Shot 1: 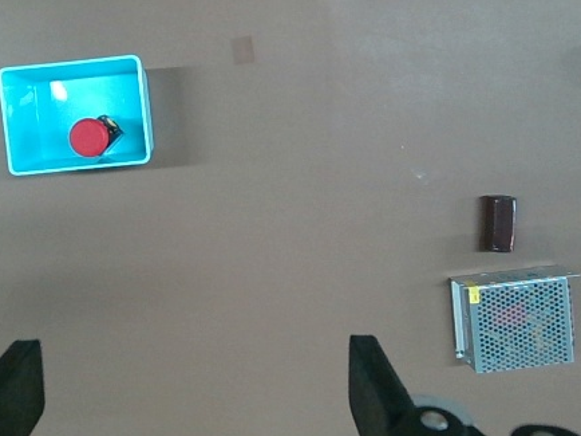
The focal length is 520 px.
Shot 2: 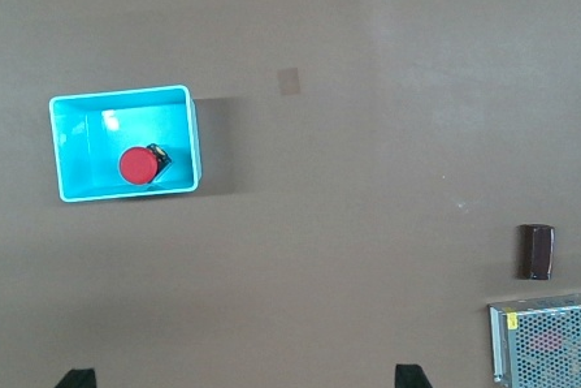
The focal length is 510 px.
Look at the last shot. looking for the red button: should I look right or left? left
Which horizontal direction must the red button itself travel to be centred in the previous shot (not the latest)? right
